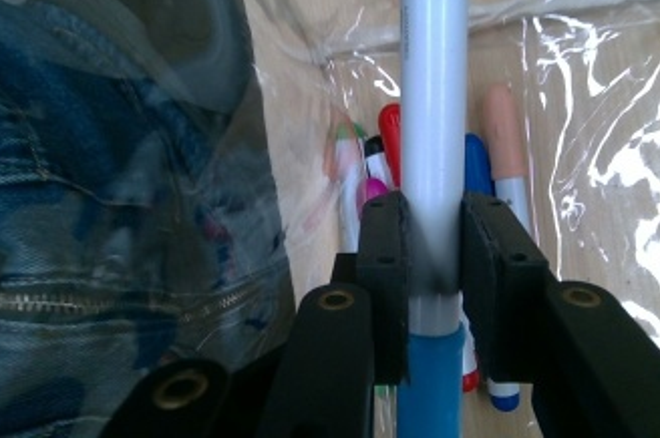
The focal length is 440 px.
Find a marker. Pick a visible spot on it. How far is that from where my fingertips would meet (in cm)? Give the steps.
Where the fingertips would meet: pixel (428, 222), depth ≈ 11.2 cm
Marker: pixel (439, 177), depth ≈ 10.3 cm
Ahead = object depth - fingertip depth = 10.3 - 11.2 = -0.9 cm
Right of the fingertips ≈ 0.2 cm
Down from the fingertips ≈ -1.1 cm
Total distance = √(ahead² + right² + down²) = √((-0.9)² + 0.2² + (-1.1)²) = 1.4 cm
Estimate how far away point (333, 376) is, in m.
0.06
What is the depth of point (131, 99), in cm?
26.6
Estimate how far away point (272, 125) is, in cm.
23.0
